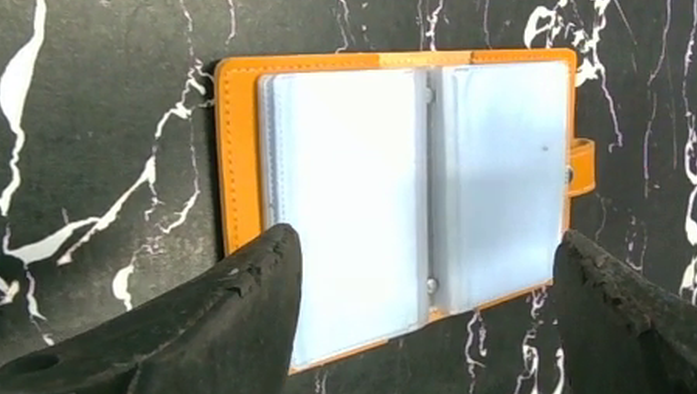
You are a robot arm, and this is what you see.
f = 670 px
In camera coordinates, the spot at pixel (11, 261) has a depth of 0.183 m.
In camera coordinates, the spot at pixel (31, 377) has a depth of 0.072 m.
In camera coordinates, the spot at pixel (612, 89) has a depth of 0.308 m.
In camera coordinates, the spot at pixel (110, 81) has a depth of 0.188 m.
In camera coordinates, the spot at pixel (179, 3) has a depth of 0.194 m.
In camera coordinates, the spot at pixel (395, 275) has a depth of 0.238 m.
